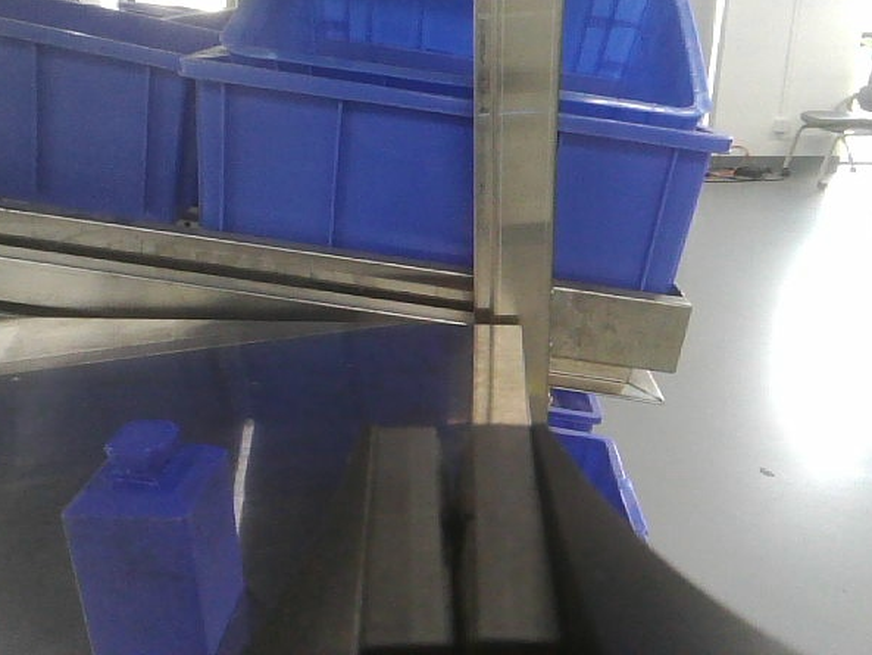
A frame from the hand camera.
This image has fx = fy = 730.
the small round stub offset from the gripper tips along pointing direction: 0.121 m
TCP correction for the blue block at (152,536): 0.104 m left / 0.104 m down
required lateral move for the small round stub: Left
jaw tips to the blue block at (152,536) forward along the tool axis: 0.104 m
